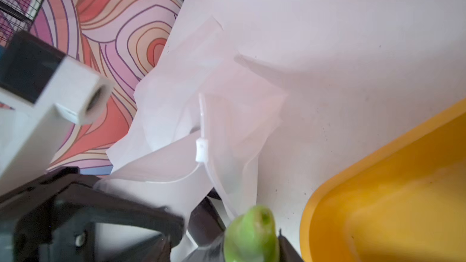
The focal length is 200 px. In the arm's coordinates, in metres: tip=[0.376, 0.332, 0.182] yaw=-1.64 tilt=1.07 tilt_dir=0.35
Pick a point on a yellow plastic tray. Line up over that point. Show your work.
Yellow plastic tray: at (417, 214)
Going straight down, the gripper lands at: (317, 244)
Offset right in the image ~ 0.088 m
Offset up in the image ~ 0.022 m
Image right, in the arm's axes = (cos(yaw), sin(yaw)) = (cos(-1.64), sin(-1.64)) = (-0.069, -0.998)
Image up, in the arm's axes = (-sin(yaw), cos(yaw)) = (0.998, -0.069)
Move = offset right * image right + offset up * image up = 0.088 * (-0.069, -0.998) + 0.022 * (0.998, -0.069) = (0.016, -0.089) m
New position = tip + move = (0.376, 0.332) + (0.016, -0.089) = (0.392, 0.243) m
Distance to move = sqrt(0.016**2 + (-0.089)**2) = 0.090 m
Already lined up (within 0.02 m)? 0.090 >= 0.02, so no
